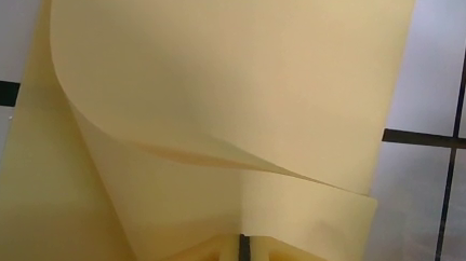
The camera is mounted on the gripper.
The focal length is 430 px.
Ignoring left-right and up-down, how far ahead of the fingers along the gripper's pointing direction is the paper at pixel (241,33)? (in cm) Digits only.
2.3

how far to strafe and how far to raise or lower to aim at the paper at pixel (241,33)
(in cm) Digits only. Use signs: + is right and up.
-0.1, 4.3

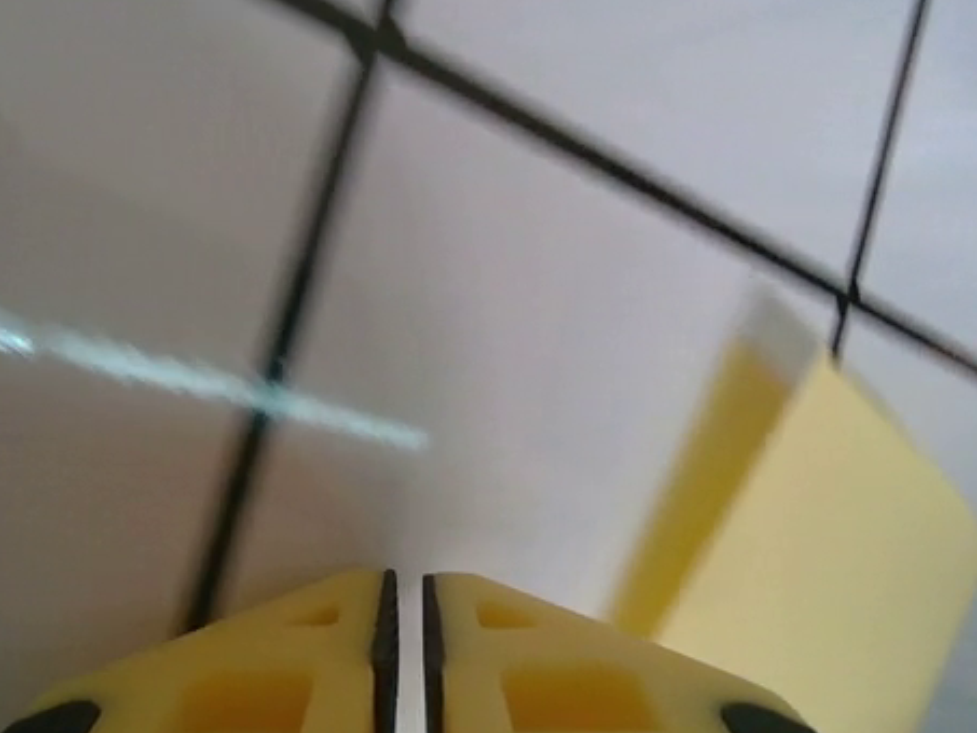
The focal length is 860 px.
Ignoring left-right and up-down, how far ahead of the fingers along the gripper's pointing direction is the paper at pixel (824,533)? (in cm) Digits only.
4.7

